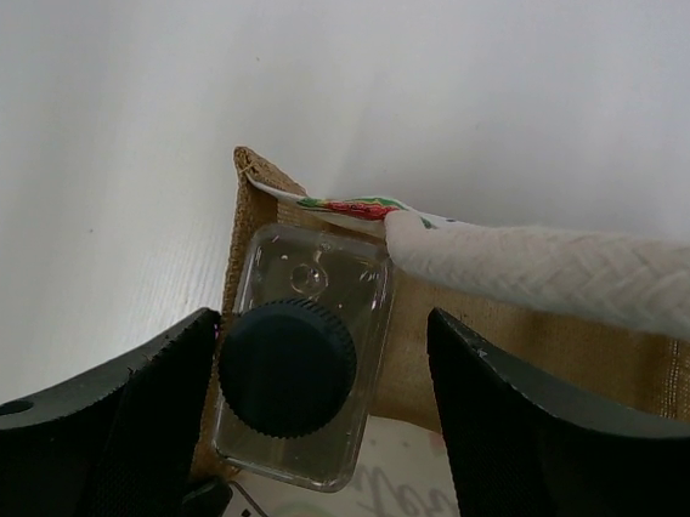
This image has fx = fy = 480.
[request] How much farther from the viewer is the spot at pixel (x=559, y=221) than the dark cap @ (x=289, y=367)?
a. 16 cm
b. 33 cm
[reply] a
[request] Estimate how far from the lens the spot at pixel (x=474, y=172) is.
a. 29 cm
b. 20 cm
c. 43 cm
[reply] a
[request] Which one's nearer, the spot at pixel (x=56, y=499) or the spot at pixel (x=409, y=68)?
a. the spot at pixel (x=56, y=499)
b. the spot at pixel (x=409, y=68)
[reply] a
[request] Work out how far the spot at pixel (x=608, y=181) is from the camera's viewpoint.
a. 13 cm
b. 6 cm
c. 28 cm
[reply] c
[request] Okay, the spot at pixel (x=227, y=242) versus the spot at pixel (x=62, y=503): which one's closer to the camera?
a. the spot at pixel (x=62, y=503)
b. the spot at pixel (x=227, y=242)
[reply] a
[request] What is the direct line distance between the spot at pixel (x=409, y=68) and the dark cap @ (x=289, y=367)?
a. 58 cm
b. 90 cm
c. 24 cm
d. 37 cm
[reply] c
